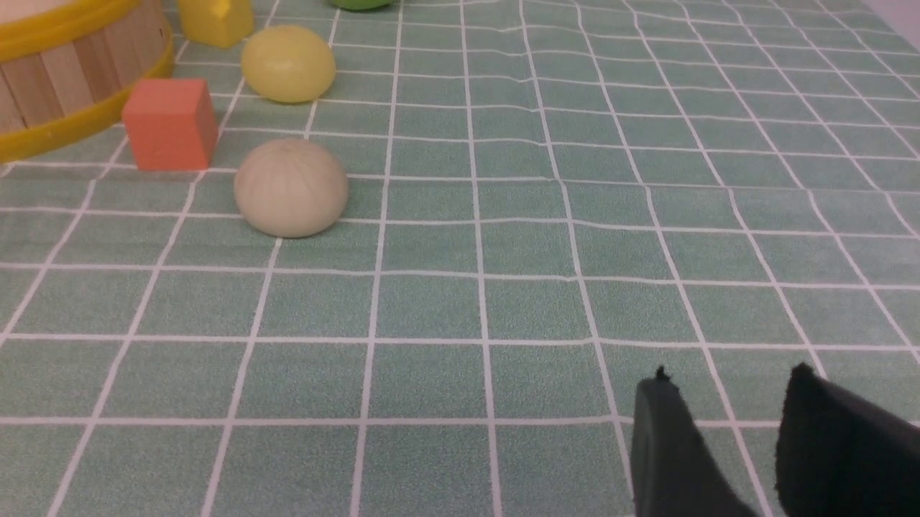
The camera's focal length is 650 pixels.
1. narrower than 20 mm, the orange cube? Reply YES or NO.
NO
